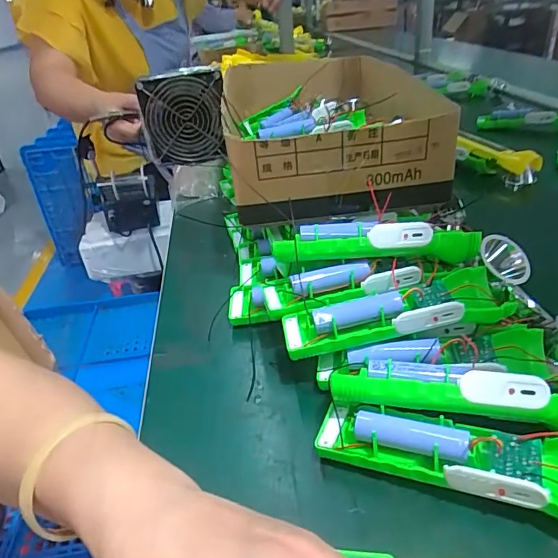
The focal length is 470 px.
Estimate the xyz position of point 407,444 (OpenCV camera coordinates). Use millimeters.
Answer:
(76, 98, 276)

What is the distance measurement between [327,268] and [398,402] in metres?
0.13

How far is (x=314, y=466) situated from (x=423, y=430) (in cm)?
7.4

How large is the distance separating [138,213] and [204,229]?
1.682 ft

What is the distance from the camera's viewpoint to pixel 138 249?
1.07 m

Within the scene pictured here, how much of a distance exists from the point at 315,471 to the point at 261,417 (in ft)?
0.19

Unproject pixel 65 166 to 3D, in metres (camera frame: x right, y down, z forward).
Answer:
(-0.956, -0.503, 2.084)

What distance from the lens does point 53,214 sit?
2.16 meters

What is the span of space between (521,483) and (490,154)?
1.838 ft

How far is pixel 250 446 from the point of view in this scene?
0.32 meters

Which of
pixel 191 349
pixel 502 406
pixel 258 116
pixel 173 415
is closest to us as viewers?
pixel 502 406

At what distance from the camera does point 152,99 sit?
0.66 meters

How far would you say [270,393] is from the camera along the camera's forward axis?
0.36 m

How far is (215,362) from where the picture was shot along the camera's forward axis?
39.7 cm

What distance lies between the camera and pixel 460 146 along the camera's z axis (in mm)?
693

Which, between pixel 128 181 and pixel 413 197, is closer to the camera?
pixel 413 197

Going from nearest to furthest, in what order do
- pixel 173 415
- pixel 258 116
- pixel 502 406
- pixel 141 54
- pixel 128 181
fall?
pixel 502 406 → pixel 173 415 → pixel 258 116 → pixel 128 181 → pixel 141 54

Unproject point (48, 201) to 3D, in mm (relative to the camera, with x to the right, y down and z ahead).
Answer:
(-1057, -356, 2133)

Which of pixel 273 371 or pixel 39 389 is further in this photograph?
pixel 273 371

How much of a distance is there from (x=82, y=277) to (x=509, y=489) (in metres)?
2.46

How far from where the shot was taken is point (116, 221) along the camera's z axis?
1064 millimetres

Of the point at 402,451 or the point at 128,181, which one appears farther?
the point at 128,181

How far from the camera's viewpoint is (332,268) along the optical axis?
38.9 centimetres
